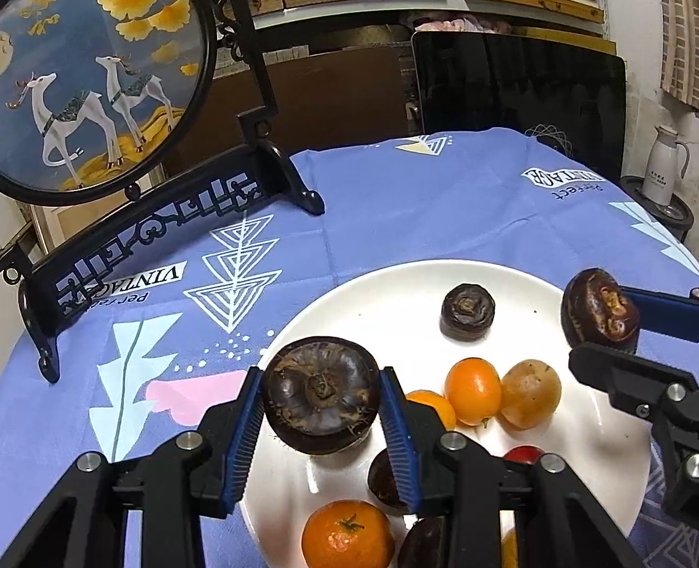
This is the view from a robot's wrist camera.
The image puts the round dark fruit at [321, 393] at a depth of 0.10 meters.
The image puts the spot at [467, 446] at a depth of 0.08 meters.
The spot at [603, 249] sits 0.29 meters from the camera.
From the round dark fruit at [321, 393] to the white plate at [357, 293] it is 0.15 meters.
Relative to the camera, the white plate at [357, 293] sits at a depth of 0.25 meters.
